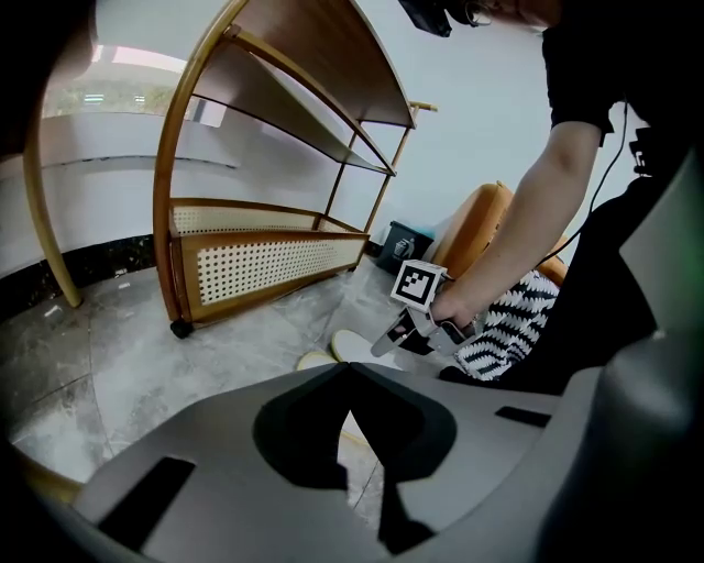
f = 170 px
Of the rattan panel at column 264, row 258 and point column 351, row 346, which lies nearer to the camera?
the rattan panel at column 264, row 258
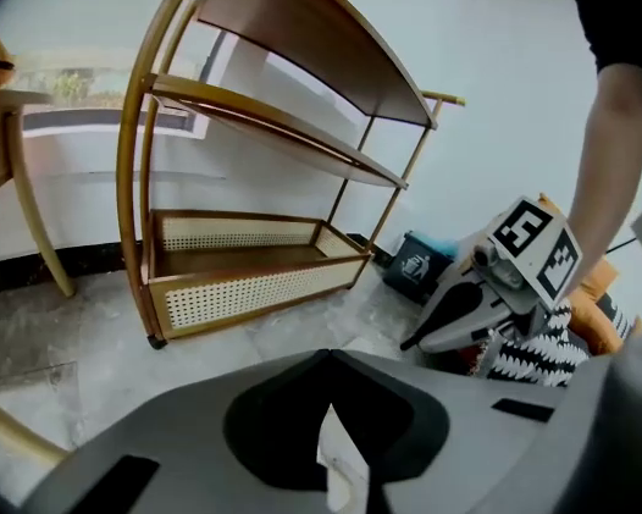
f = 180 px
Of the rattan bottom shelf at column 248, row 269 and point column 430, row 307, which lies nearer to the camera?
point column 430, row 307
